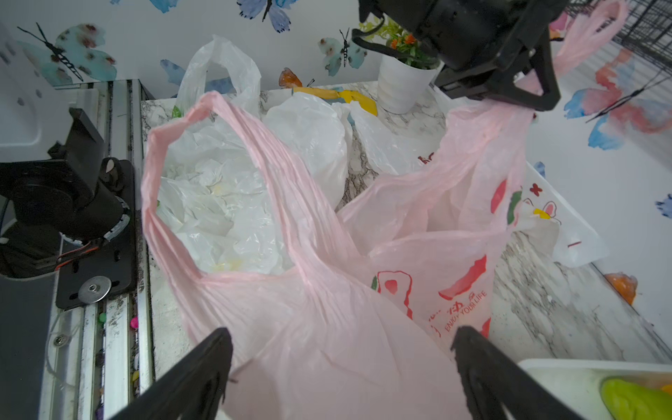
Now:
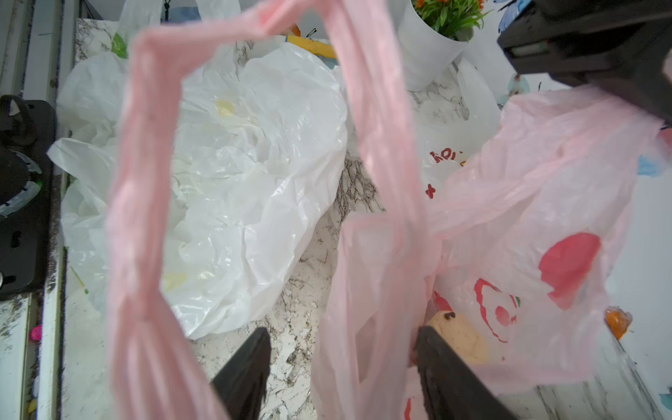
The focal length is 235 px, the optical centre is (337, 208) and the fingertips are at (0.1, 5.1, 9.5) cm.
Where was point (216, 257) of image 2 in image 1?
[261, 247]
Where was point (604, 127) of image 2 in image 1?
[503, 118]
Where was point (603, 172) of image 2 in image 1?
[508, 142]
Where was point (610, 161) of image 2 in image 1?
[510, 135]
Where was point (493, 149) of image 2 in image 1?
[447, 141]
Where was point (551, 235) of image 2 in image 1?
[490, 184]
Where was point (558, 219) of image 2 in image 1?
[491, 172]
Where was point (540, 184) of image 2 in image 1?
[478, 155]
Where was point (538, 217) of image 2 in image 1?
[481, 174]
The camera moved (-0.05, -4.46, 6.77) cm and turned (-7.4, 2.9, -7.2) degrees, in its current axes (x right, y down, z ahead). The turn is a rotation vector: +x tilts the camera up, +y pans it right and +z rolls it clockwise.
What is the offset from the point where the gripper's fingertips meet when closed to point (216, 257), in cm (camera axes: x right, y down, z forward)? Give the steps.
Match in image 1: (261, 247)
Lens distortion: small
Without the rotation = (261, 247) rotated by (7.4, -2.9, 7.2) degrees = (246, 206)
Disparity in y = 206 - 257 = -51 px
Pixels from centre = 206 - 208 = -2 px
Depth = (focal length * move down - pixels from centre * move ahead) / disparity = (235 * (-4.46) - (-2) * 6.77) / (-51) = (-1048.1 - (-13.54)) / (-51) = -1034.56 / (-51) = 20.3 cm
Right of the camera ~ -10.4 cm
Down from the camera ~ 4.0 cm
Offset = (right, down, depth) - fingertips = (-10.4, 4.0, 20.3) - (0.1, 5.1, 9.5) = (-10.5, -1.1, 10.8) cm
Would the fingertips close on that exact spot? no
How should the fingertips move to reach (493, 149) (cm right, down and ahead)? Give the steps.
Match in image 1: (447, 141)
Lens distortion: small
Without the rotation = (447, 141) rotated by (7.4, -2.9, 7.2) degrees = (447, 123)
Disparity in x = 447 - 493 = -46 px
Pixels from centre = 447 - 337 = 110 px
Depth = (focal length * move right - pixels from centre * move ahead) / disparity = (235 * (-0.05) - 110 * 6.77) / (-46) = (-11.75 - 744.7) / (-46) = -756.45 / (-46) = 16.4 cm
Right of the camera ~ 10.8 cm
Down from the camera ~ -3.8 cm
Offset = (right, down, depth) - fingertips = (10.8, -3.8, 16.4) - (0.1, 5.1, 9.5) = (10.7, -8.9, 6.9) cm
Would the fingertips close on that exact spot? no
